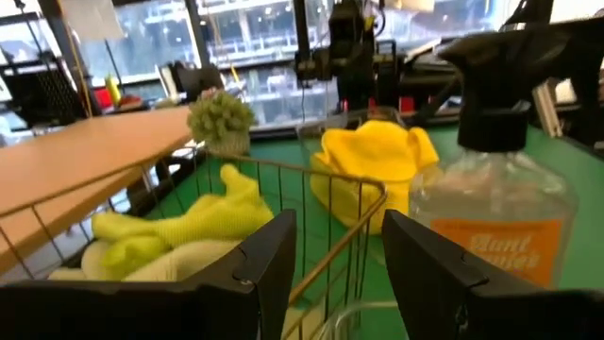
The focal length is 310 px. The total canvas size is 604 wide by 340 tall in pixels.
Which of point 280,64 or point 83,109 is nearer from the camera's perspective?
point 83,109

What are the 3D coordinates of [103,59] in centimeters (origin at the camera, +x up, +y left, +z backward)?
(129.0, 228.3, -342.7)

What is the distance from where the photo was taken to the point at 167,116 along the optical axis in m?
1.198

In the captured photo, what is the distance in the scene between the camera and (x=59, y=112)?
214.8 centimetres

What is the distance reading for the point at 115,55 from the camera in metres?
3.432

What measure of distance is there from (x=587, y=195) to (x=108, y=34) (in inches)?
159.26

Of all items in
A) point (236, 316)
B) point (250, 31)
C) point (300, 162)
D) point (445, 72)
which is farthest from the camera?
point (250, 31)

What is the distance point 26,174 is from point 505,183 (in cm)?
98.3

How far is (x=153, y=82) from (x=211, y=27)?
3.110 feet

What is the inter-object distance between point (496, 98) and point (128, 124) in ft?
4.194

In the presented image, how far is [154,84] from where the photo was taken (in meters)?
3.533

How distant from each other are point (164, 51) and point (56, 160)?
119.57 inches

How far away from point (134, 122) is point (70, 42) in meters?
2.945

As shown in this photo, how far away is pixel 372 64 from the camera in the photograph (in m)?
0.543

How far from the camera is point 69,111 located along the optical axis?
214.0 centimetres

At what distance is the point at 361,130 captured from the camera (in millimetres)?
398

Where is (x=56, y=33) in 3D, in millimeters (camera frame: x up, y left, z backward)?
(1462, 2609, -3171)

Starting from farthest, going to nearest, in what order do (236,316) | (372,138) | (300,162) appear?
(300,162) → (372,138) → (236,316)

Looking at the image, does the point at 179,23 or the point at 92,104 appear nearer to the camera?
the point at 92,104

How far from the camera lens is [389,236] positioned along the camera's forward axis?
0.097 meters

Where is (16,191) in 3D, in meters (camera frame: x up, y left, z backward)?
(-0.039, 0.608, -0.638)

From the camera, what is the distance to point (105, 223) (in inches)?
10.02

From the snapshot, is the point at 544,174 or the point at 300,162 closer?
the point at 544,174
